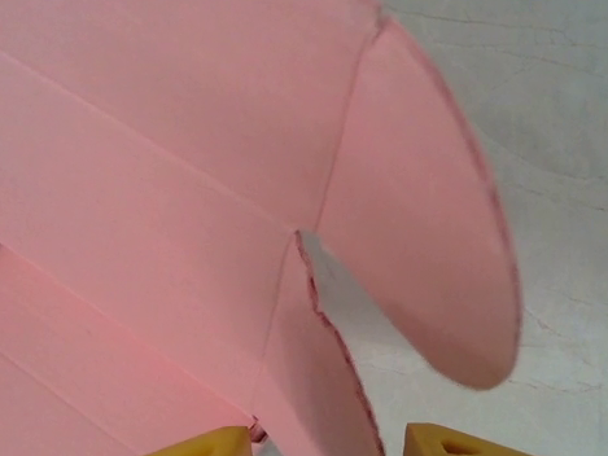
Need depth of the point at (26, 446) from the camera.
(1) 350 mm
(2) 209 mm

2

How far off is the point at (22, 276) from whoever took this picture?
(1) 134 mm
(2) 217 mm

2

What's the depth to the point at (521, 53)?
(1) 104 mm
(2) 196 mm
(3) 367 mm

2

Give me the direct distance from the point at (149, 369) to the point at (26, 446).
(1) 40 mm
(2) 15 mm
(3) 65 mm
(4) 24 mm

3

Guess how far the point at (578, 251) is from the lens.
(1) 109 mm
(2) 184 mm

2

